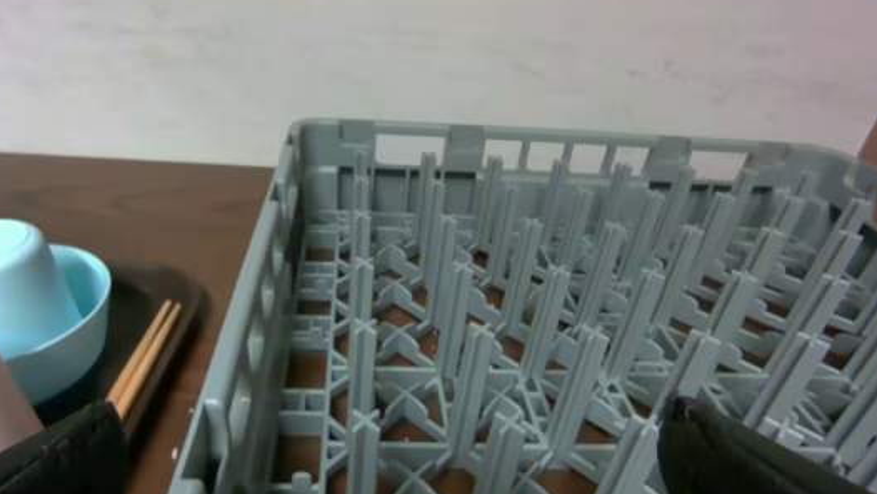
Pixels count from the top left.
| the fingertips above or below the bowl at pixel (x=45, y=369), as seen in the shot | below |
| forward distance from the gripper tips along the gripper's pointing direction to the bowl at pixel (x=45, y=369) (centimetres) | 16 |
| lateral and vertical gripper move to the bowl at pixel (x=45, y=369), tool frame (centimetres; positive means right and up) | -18, -10 |
